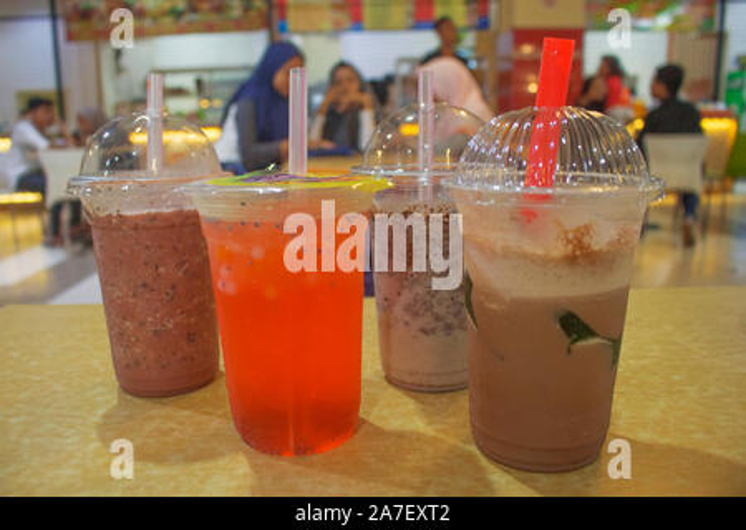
Question: What's the range from the camera to the red drink seen at <285, 340>, in centimetres? Tell me briefly.
Answer: 44.5 centimeters.

Question: is the red drinking straw seen at <549, 111> further away than 20 centimeters from cam
Answer: yep

Question: Give me the range from the camera to the white drinking straw seen at <297, 123>. In centimetres, please. Tell me briefly.
Answer: Somewhere near 45.1 centimeters.

Question: Looking at this photo, what's the depth of the domed plastic lid seen at <574, 161>, in centimetres? Tell me briefly.
Answer: Approximately 47.1 centimeters.

Question: Say which is nearer to the lens: the milky brown drink seen at <151, 247> or the spot at <526, 312>. Tell me briefly.
Answer: That's the spot at <526, 312>.

